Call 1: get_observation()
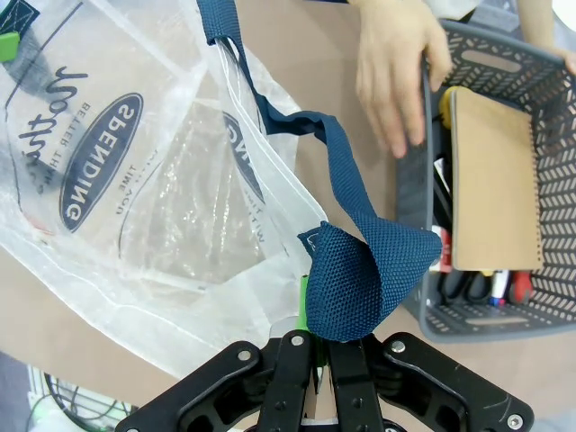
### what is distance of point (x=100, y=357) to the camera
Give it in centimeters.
35.8 centimetres

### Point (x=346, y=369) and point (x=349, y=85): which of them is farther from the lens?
point (x=349, y=85)

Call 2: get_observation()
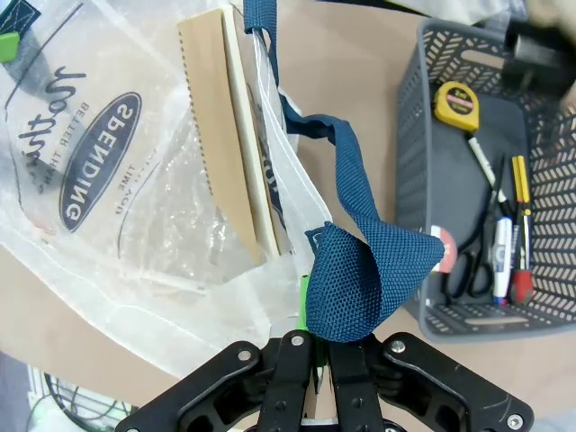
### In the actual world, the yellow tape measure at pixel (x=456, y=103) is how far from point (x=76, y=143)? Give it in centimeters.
52.3 centimetres

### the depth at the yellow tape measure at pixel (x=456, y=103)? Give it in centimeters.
36.6 centimetres

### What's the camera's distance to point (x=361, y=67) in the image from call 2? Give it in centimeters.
39.2 centimetres

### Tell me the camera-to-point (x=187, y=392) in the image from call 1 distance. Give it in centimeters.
8.3 centimetres

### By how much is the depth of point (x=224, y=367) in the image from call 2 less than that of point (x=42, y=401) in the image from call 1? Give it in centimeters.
68.5 centimetres

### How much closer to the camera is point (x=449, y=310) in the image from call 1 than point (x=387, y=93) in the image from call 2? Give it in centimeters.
5.7 centimetres

